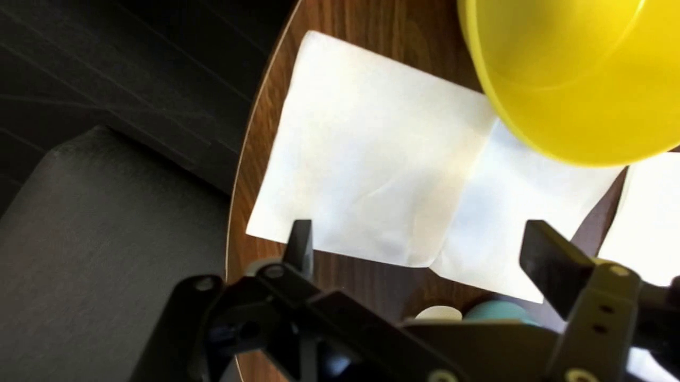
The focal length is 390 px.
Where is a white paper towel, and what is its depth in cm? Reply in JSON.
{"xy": [383, 136], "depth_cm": 22.8}
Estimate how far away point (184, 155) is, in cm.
120.9
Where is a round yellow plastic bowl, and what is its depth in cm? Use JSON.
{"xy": [577, 57], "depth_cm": 23.2}
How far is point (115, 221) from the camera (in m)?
0.877
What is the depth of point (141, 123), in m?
1.156
